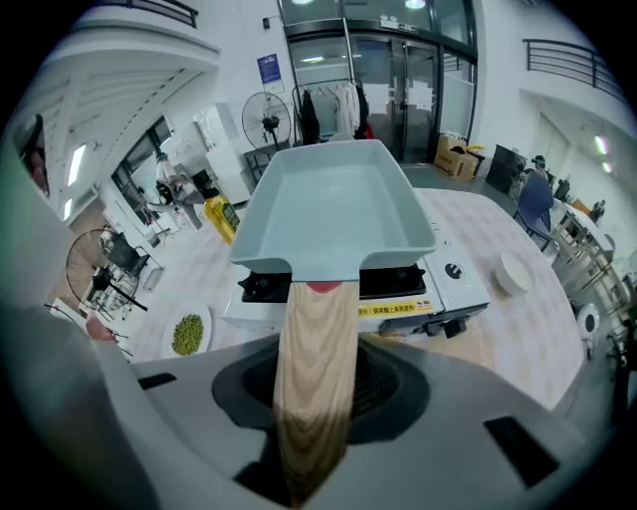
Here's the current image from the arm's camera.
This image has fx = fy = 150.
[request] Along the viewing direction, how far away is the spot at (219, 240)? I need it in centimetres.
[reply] Looks like 43.7 cm.
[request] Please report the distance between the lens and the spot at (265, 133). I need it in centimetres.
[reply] 203.4 cm or so.
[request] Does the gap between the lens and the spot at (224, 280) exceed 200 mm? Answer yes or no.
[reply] yes
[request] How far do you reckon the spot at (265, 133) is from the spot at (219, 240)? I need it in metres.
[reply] Approximately 2.665 m.
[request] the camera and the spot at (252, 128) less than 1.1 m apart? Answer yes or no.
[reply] no
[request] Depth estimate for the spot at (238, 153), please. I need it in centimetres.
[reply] 204.1 cm.
